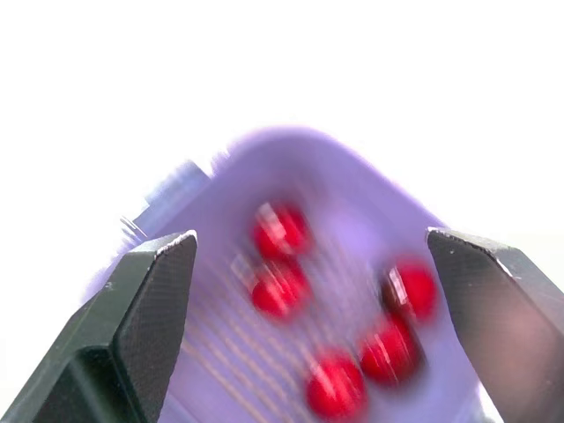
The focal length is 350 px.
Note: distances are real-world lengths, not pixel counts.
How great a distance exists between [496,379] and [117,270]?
0.081 metres

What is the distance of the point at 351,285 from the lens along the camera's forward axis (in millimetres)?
198

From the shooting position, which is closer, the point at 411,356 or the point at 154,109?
the point at 411,356

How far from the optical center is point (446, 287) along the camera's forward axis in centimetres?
9.0

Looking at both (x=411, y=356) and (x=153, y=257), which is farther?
(x=411, y=356)

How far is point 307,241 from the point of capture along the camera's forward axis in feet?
0.656

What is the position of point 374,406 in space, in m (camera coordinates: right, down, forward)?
(0.047, 0.096, 0.172)

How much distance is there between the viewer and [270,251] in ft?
0.626

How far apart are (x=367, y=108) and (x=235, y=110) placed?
0.098 meters

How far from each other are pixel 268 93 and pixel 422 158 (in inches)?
4.78

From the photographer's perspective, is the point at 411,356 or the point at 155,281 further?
the point at 411,356

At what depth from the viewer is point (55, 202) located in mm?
225

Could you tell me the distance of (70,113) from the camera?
248 millimetres

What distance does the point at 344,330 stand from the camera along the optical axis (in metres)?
0.190

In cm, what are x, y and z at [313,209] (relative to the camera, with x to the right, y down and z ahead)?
(1.9, -0.3, 20.6)

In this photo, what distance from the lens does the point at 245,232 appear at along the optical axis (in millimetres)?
208

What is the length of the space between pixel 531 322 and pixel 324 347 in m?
0.138

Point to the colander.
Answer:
(229, 189)
